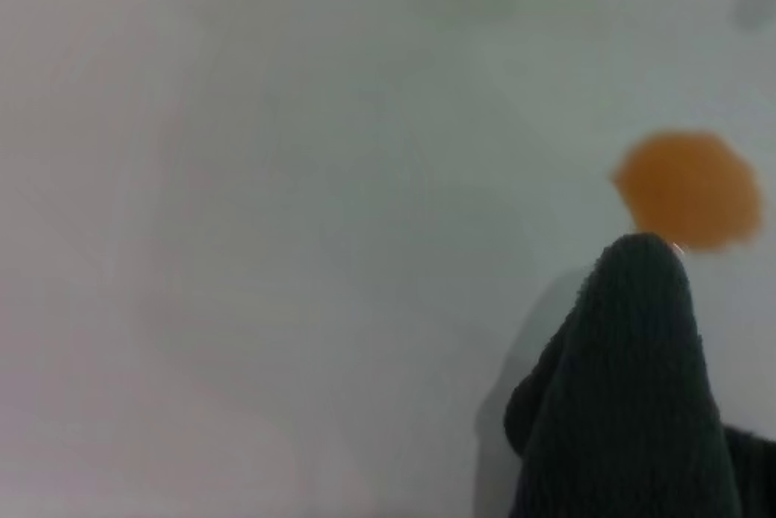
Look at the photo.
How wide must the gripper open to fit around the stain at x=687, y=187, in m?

About 0.040 m, judging by the image.

